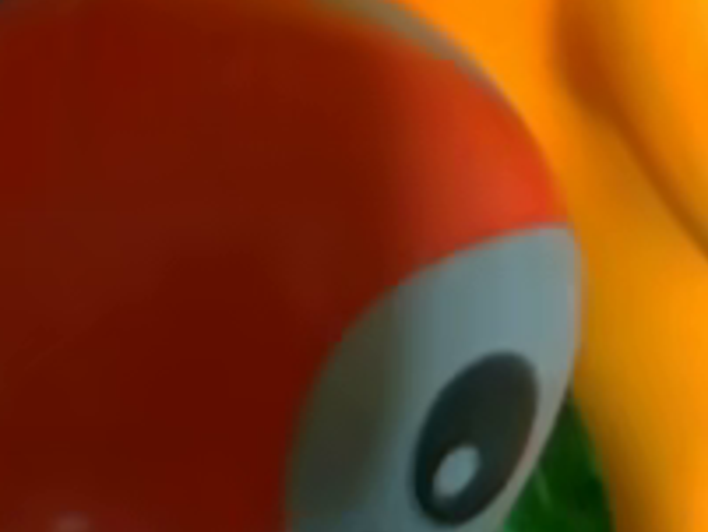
Prompt: What's the depth to the spot at pixel (357, 339), in cm?
Response: 7.3

Prompt: What distance separates the spot at pixel (681, 417) from the camera, in cm?
Response: 11.5

Prompt: What distance is the spot at pixel (132, 142) from the camera at, in cm?
Response: 7.1

Prompt: Say whether the spot at pixel (639, 58) is located less than 5.6 cm from the camera that shot this. True or false?
Response: False

Prompt: Depth of the spot at pixel (642, 280) minus depth of the spot at pixel (65, 470), in cm?
Response: 3.3

Prompt: For this image, determine the depth of the spot at pixel (558, 5). Use cm.
Response: 9.1

